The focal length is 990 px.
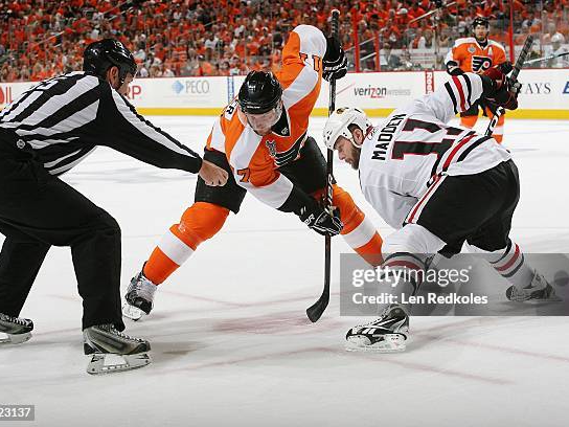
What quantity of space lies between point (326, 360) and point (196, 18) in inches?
730

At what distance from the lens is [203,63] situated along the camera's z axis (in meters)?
18.3

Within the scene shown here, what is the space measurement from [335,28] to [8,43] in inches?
721

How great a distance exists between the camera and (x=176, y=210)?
686 cm

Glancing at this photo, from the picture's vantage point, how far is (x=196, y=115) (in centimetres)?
1797

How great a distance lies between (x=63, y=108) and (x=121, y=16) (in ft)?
65.3

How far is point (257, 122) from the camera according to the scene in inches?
142

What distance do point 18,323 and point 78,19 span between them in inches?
775

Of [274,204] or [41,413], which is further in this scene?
[274,204]

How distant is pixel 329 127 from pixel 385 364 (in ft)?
3.14

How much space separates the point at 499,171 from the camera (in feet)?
11.0

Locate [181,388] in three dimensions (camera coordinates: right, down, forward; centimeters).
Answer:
(-29, 50, 282)

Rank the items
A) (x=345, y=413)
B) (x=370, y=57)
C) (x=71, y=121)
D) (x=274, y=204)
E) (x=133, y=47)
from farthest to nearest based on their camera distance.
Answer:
1. (x=133, y=47)
2. (x=370, y=57)
3. (x=274, y=204)
4. (x=71, y=121)
5. (x=345, y=413)

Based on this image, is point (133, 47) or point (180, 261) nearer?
point (180, 261)

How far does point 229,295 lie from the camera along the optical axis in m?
4.21

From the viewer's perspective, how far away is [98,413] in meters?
2.58

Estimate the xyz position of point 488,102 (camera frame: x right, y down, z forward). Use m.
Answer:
(0.83, -0.45, 4.05)

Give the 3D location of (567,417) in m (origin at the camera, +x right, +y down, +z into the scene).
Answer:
(0.69, 0.50, 2.43)

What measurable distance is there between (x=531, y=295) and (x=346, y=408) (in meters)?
1.51

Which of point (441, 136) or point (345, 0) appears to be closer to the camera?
point (441, 136)

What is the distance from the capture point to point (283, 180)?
387 centimetres

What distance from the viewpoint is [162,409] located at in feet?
8.53

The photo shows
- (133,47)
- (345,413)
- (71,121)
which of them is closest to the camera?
(345,413)
